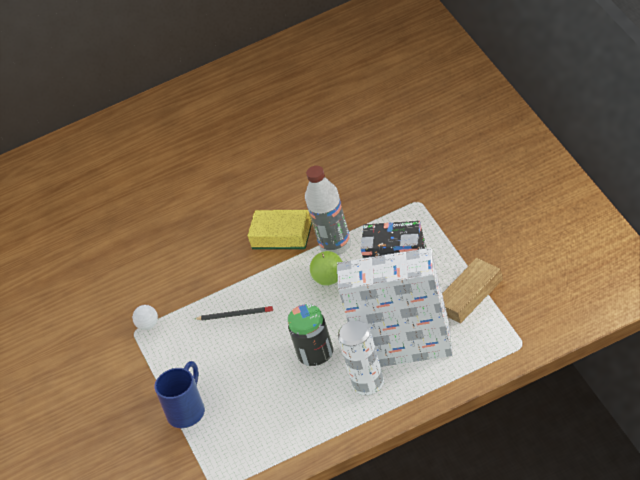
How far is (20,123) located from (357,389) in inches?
39.50

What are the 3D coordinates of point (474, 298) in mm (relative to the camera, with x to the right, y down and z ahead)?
(260, 99, 3393)

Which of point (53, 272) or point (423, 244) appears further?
point (53, 272)

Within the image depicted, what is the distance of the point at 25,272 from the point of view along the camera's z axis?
3.70 meters

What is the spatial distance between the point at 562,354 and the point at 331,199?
490mm

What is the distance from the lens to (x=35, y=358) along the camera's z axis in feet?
11.61

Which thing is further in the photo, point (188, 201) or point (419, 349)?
point (188, 201)

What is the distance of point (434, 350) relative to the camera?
3.33m

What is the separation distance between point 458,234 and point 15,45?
0.93 meters

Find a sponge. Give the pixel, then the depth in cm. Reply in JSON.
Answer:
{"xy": [279, 229], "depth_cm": 358.7}

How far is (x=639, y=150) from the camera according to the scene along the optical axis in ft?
10.67

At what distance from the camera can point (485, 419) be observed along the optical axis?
420.1 centimetres

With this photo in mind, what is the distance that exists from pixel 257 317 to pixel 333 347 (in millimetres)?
164

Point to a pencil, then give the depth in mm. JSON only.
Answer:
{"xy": [235, 313], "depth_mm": 3503}

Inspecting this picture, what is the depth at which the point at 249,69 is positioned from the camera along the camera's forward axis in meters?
3.98

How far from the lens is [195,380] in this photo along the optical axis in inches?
133.40

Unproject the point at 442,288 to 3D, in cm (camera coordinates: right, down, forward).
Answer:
(21.0, 8.3, 345.6)

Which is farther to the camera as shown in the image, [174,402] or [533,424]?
[533,424]

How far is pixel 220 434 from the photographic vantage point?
10.917 feet
